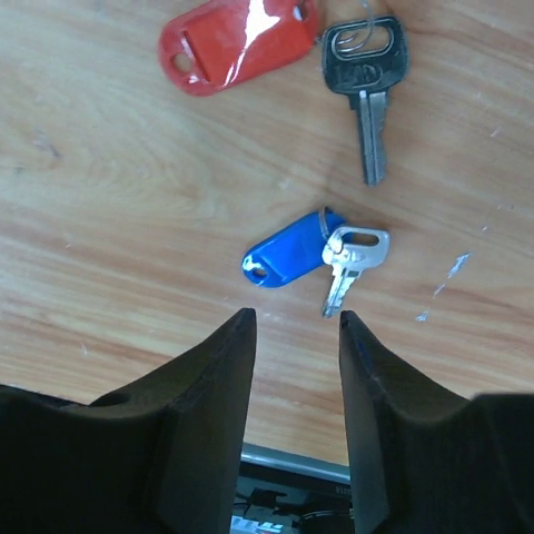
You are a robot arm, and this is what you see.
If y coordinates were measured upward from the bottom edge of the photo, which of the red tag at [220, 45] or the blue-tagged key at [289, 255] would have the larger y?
The red tag.
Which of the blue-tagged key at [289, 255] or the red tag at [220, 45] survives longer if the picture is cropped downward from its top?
The blue-tagged key.
